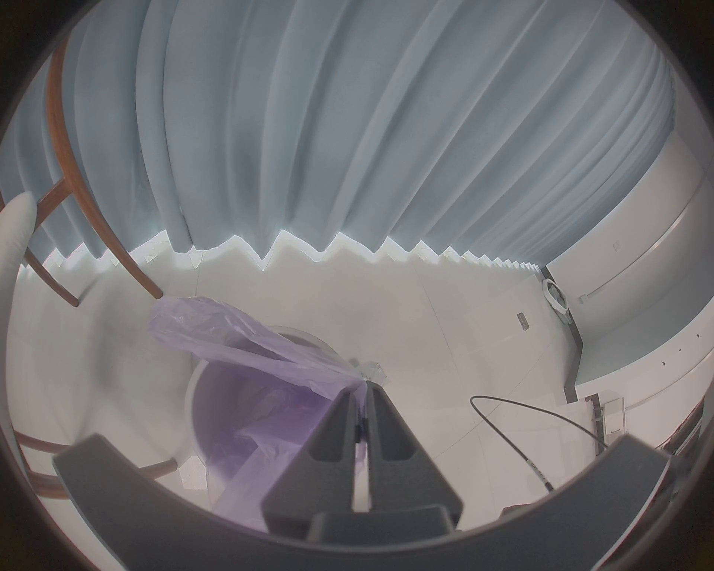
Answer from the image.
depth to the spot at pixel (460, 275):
36 in
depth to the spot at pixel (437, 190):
22 in
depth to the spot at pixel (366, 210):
23 in
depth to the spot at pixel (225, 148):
12 in
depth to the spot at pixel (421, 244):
36 in
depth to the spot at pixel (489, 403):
23 in
